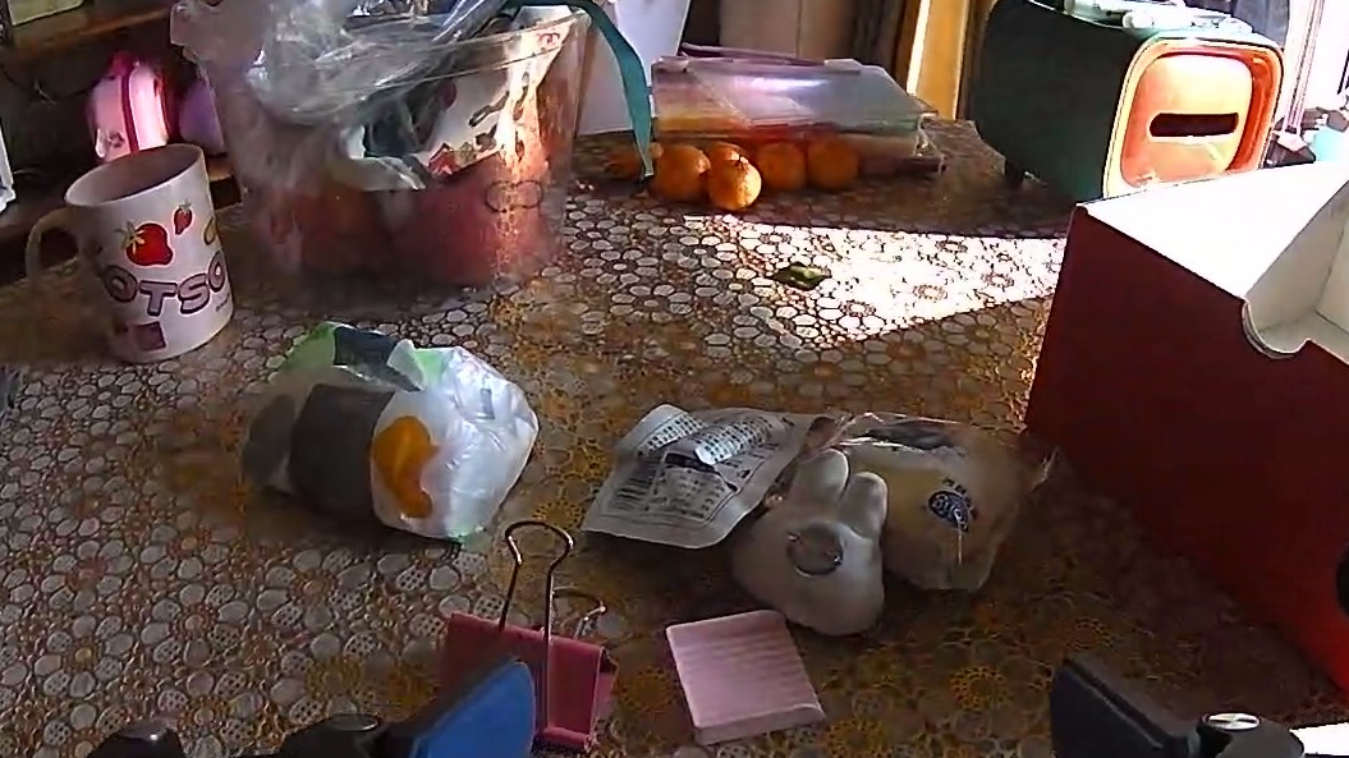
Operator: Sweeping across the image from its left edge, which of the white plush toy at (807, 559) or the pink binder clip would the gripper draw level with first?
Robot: The pink binder clip
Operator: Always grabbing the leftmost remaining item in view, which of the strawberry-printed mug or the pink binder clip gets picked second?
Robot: The pink binder clip
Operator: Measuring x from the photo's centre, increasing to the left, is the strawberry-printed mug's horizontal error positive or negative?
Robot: Positive
